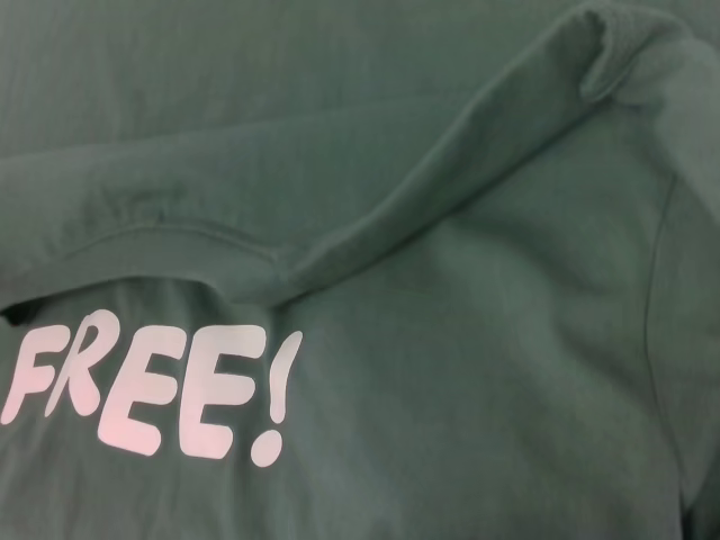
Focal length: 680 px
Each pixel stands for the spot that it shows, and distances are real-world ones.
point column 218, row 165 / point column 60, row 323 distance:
10.9 cm
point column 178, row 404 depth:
27.8 cm
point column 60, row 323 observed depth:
32.6 cm
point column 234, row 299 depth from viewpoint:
28.0 cm
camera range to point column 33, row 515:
29.9 cm
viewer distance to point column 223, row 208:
29.8 cm
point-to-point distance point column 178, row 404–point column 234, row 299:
4.8 cm
